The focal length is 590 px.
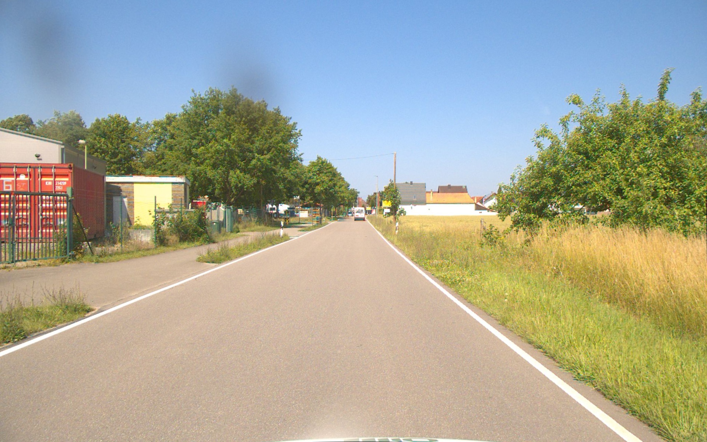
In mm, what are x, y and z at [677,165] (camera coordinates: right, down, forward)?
(9007, -1406, 16840)

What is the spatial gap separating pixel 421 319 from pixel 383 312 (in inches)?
30.1

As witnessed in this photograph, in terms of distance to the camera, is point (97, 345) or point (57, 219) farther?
point (57, 219)

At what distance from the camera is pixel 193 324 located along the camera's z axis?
27.1ft

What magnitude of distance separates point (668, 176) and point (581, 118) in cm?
293

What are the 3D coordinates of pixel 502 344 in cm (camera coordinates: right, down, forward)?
(177, 149, 733)

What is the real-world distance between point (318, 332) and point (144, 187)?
38851mm

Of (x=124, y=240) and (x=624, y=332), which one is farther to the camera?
(x=124, y=240)

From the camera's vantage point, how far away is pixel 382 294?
11.7 metres

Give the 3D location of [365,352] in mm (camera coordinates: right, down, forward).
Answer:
(75, 1478, 6842)

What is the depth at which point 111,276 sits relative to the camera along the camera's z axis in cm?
1449

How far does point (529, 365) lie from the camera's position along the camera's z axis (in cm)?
623

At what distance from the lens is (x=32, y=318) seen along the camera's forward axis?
26.8 ft

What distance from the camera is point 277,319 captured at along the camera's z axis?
8788mm

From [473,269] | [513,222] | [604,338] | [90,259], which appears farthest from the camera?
[513,222]

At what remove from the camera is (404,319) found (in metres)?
8.84

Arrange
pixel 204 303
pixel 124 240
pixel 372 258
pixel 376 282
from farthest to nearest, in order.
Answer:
pixel 124 240
pixel 372 258
pixel 376 282
pixel 204 303

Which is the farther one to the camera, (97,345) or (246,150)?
(246,150)

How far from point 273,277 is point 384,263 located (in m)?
5.11

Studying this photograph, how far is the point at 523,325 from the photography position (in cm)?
800

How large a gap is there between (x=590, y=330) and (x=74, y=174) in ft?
61.4

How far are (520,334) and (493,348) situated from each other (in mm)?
887

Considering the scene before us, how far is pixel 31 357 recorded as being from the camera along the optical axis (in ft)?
20.8
